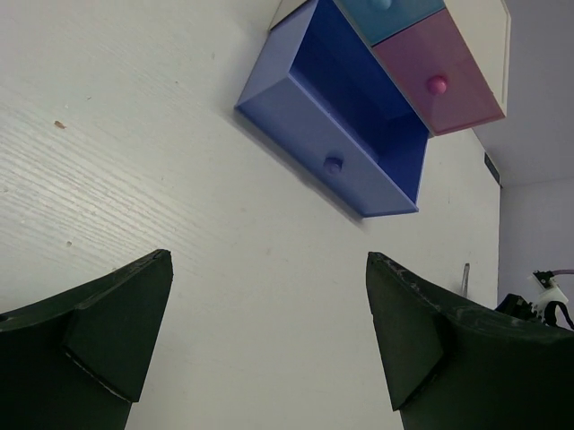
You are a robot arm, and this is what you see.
<question>Range to point 475,32? Answer in cm. Format: JSON</question>
<answer>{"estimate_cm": 34.9}</answer>
<question>Estimate the camera's range to point 323,296. Answer in cm. Format: JSON</question>
<answer>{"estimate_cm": 38.8}</answer>
<question>which of point 510,288 and point 218,214 does the camera see from farther away
Format: JSON</question>
<answer>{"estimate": "point 510,288"}</answer>
<question>How far is point 60,37 from where the picture was taken? Answer in cm. Format: JSON</question>
<answer>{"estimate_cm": 24.1}</answer>
<question>am i right that point 237,413 is further from camera than point 30,126
Format: JSON</question>
<answer>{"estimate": true}</answer>
